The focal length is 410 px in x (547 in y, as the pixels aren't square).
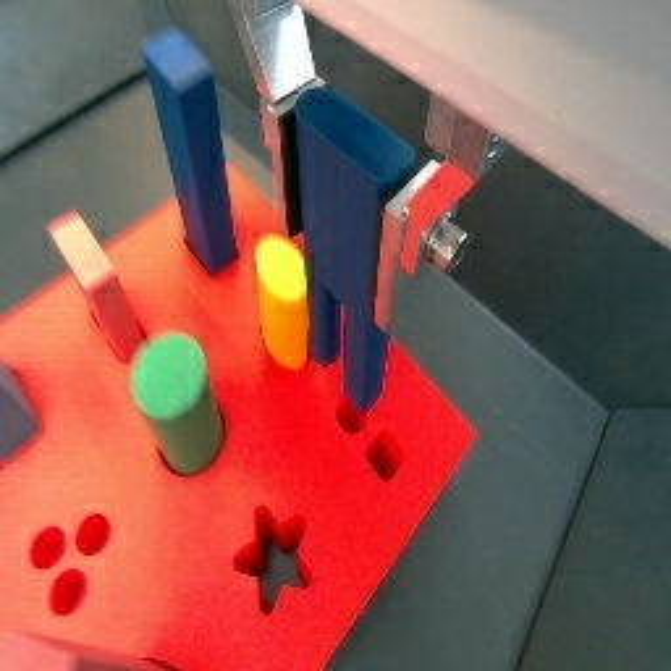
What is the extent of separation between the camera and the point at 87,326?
24.5cm

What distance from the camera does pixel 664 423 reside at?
0.266m

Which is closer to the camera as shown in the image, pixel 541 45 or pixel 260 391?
pixel 541 45

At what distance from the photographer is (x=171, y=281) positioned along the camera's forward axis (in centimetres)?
26.3

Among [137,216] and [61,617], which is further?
[137,216]

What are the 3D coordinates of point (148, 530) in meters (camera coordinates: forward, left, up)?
(0.200, 0.088, -0.072)

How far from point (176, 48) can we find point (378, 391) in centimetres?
15.7

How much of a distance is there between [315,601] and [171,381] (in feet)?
0.334

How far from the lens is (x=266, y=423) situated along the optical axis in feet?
0.746

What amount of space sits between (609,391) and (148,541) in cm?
31.2

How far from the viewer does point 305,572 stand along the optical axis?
207 millimetres

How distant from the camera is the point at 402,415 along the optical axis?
235 millimetres

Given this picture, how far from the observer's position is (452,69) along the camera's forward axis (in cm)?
7.3

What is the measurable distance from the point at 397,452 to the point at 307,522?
6.0 cm

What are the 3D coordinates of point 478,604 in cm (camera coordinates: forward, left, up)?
(24.2, -9.0, -12.0)

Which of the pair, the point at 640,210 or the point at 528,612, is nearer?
the point at 640,210

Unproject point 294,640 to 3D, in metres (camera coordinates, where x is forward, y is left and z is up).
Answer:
(0.185, 0.015, -0.104)

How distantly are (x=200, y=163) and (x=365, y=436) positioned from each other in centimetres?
14.2

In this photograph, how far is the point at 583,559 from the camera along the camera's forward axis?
0.793ft

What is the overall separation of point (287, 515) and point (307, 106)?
148 millimetres

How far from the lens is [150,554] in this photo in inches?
7.70

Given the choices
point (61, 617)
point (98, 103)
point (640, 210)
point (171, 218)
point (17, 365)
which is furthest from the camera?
point (98, 103)

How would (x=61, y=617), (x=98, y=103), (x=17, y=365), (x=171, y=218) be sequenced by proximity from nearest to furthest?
(x=61, y=617)
(x=17, y=365)
(x=171, y=218)
(x=98, y=103)
